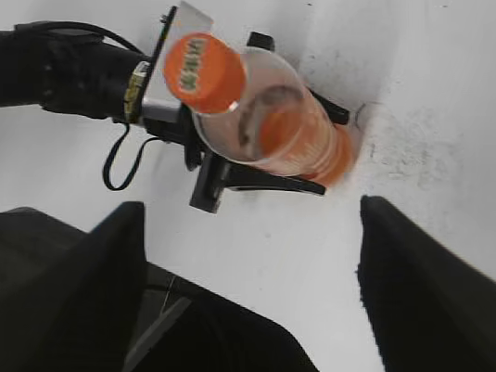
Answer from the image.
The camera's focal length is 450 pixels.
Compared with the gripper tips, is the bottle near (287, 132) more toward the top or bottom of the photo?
top

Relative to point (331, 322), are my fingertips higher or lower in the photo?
higher

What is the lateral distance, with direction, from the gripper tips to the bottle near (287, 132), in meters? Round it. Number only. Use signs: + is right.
0.02

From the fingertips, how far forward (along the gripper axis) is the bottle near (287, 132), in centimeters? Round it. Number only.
10

